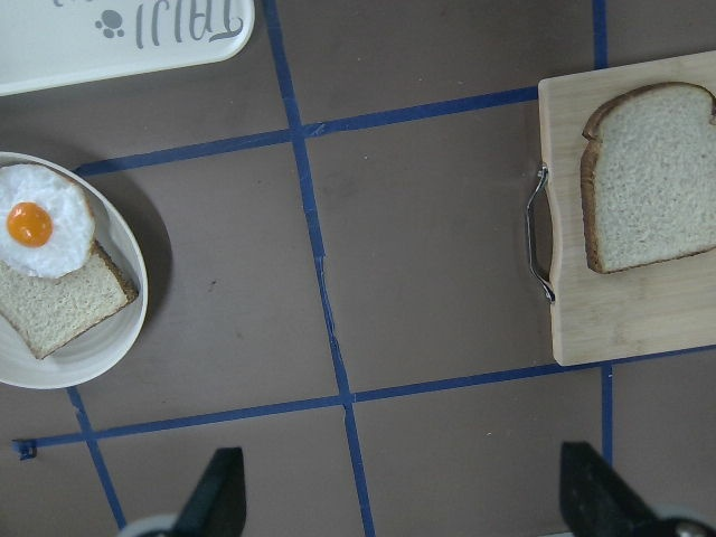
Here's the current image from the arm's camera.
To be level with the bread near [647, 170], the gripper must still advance 0.244 m.
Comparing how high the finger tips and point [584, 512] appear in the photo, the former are higher.
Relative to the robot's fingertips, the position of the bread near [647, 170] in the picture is higher.
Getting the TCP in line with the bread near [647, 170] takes 0.203 m to the right and 0.105 m up.
